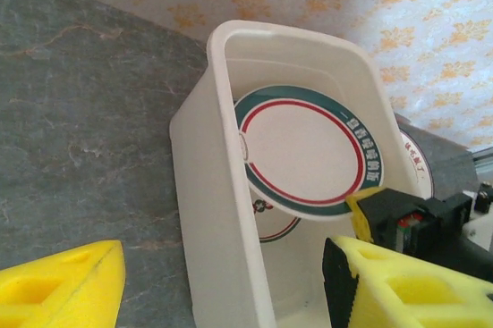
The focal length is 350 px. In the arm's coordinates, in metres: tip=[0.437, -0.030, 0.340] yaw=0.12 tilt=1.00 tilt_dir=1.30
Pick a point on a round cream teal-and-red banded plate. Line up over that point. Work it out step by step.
Round cream teal-and-red banded plate: at (311, 155)
Spot straight below the gripper: (63, 282)
Offset right in the picture ≈ 0.208 m
Offset up in the picture ≈ 0.124 m
Picture right, in the arm's axes = (cos(yaw), sin(yaw)) = (cos(0.12), sin(0.12)) = (0.993, 0.120)
Picture up, in the arm's axes = (-sin(yaw), cos(yaw)) = (-0.120, 0.993)
Move = offset right × picture right + offset up × picture up = 0.208 × (0.993, 0.120) + 0.124 × (-0.120, 0.993) = (0.192, 0.148) m
Target = tip + move = (0.437, -0.030) + (0.192, 0.148) = (0.629, 0.118) m
Length of the move = √(0.192² + 0.148²) = 0.242 m
Lined up before the move (within 0.02 m)? 0.242 ≥ 0.02, so no
